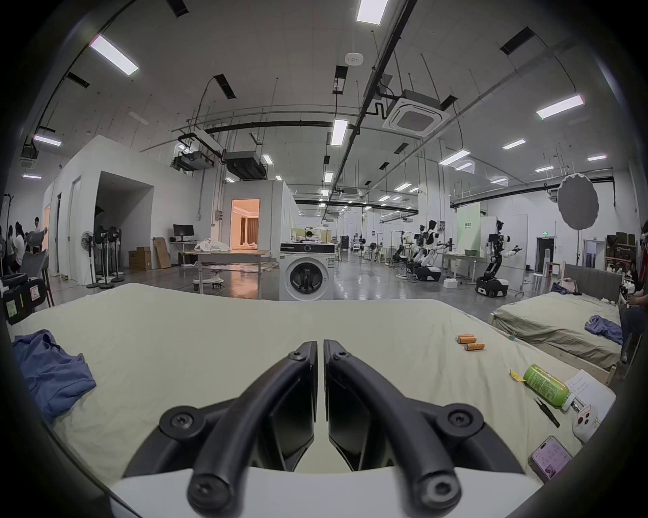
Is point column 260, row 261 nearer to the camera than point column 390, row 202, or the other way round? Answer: point column 260, row 261
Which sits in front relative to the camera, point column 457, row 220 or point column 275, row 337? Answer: point column 275, row 337
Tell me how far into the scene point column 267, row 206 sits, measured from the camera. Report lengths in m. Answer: around 6.65 meters
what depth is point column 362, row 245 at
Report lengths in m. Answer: around 7.64 meters
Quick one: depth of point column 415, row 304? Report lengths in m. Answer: around 0.93 meters
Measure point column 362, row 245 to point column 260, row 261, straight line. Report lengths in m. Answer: around 6.05 meters
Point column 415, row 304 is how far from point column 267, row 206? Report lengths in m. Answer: around 6.64 meters
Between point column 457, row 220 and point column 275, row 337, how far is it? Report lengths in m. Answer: around 6.08 meters
